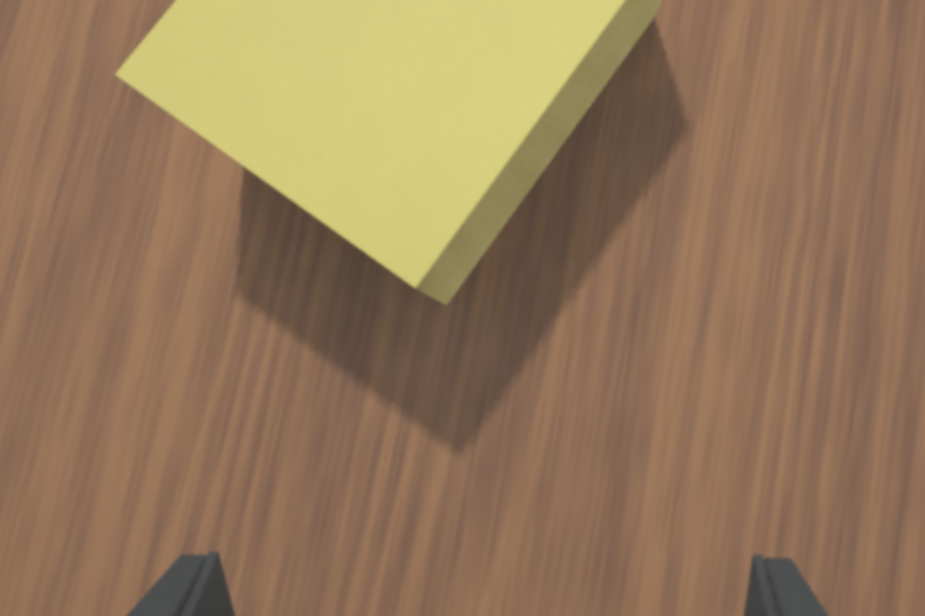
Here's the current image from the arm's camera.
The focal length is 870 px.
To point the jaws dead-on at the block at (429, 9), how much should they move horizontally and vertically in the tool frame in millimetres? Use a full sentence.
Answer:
The sideways and vertical offset from the gripper's axis to the block at (429, 9) is 9mm to the left and 71mm up.
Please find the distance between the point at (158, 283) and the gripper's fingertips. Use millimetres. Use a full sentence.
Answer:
The distance from the fingertips to the point at (158, 283) is 97mm.
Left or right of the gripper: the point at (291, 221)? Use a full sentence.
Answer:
Aligning the TCP with the point at (291, 221) requires a shift to the left.
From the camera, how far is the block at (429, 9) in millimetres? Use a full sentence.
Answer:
Along the camera's viewing axis, the block at (429, 9) is 125mm out.
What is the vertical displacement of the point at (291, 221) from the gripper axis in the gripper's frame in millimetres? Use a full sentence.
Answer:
In the end effector frame, the vertical misalignment between the approach axis and the point at (291, 221) is 19mm up.
